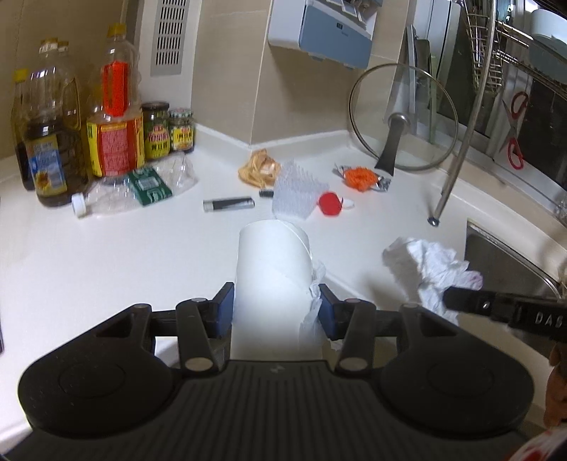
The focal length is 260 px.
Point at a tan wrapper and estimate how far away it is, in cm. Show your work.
Position in the image: (259, 168)
Endpoints: (249, 185), (271, 157)
Size in the image = √((271 - 249)² + (185 - 157)²) = 36 px
Actual size ≈ 7.0 cm
Depth = focal length · actual size / size in the image = 260 · 7.0 / 36 = 50.6 cm
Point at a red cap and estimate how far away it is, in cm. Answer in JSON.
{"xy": [330, 204], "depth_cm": 43.8}
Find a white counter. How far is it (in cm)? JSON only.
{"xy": [106, 270], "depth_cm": 26.9}
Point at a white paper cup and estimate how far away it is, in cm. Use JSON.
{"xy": [271, 270], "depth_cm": 13.9}
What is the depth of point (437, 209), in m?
0.481
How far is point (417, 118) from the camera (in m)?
0.691
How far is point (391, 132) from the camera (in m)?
0.626
